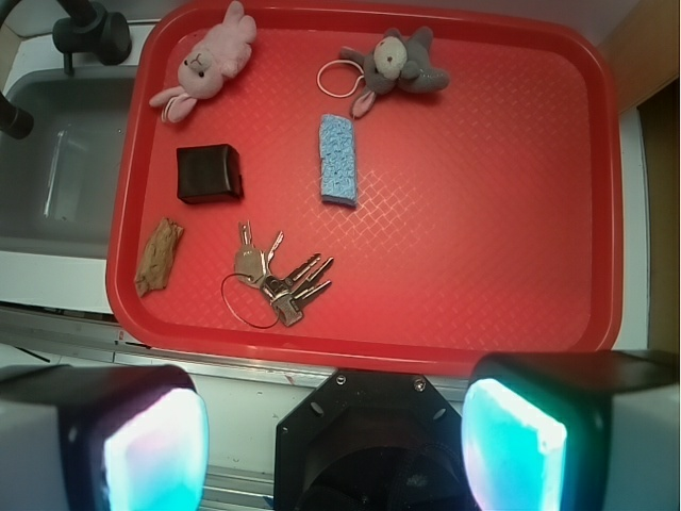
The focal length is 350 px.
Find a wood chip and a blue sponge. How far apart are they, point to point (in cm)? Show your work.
Wood chip: at (161, 257), depth ~ 30.3 cm
Blue sponge: at (338, 160), depth ~ 29.6 cm
Gap in the image plane ~ 17.5 cm
Depth gap = 30.3 - 29.6 = 0.7 cm
Straight-line distance = sqrt(gap in the image plane**2 + depth gap**2) = sqrt(17.5**2 + 0.7**2) = 17.5 cm
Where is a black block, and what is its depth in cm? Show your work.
Location: (210, 174)
Opposite edges: (178, 176), (239, 171)
Size in the image = sqrt((239 - 178)**2 + (176 - 171)**2) = 61 px
Physical size ~ 5.3 cm
Depth = focal length * physical size / size in the image = 350 * 5.3 / 61 = 30.4 cm
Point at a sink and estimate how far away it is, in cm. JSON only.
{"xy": [64, 171], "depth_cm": 34.2}
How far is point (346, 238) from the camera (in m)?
0.30
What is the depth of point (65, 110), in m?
0.35
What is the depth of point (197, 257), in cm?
30.8
